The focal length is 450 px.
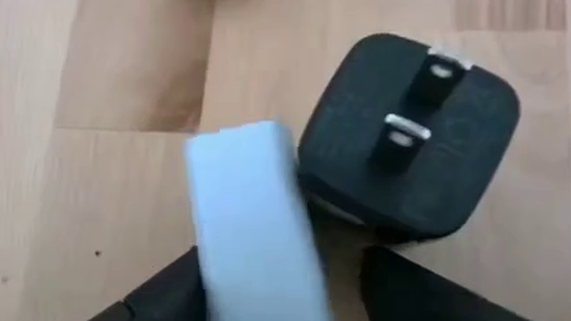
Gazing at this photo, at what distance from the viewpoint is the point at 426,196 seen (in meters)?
0.070

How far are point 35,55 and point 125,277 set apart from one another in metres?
0.078

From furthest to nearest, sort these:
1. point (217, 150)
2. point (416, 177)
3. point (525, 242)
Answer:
point (525, 242) → point (217, 150) → point (416, 177)

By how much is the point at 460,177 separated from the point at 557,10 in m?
0.081

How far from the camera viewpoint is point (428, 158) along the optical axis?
0.234ft

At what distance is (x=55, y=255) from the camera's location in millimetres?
122

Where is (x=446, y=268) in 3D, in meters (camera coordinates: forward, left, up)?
(0.113, -0.040, -0.027)

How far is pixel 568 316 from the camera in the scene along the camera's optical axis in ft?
0.355

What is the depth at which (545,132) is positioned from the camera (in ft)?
0.387

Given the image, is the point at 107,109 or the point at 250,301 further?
the point at 107,109

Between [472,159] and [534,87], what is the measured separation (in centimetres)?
6.3

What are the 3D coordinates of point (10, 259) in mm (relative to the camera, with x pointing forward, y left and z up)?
(123, 82, -29)

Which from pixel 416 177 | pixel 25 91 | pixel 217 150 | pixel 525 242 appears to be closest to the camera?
pixel 416 177

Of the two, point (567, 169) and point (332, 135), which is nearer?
point (332, 135)

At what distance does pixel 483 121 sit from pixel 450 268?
0.053m

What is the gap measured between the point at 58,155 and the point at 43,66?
30 mm

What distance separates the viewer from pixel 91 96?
0.432 ft

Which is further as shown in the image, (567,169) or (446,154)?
(567,169)

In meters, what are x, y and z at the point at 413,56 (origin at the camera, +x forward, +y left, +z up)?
(0.075, -0.020, 0.017)

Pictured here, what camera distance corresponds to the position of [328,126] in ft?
0.242

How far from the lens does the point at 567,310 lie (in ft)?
0.356

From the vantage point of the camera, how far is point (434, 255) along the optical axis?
114mm
